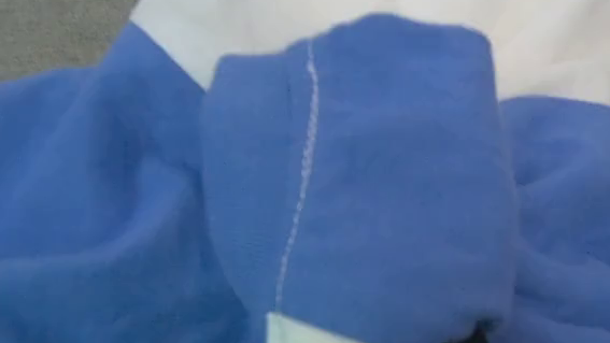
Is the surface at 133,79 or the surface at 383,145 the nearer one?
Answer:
It's the surface at 383,145.
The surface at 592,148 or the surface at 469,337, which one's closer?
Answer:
Looks like the surface at 469,337.
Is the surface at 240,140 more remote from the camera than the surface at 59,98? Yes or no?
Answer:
No
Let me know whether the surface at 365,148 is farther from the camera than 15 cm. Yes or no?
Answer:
No
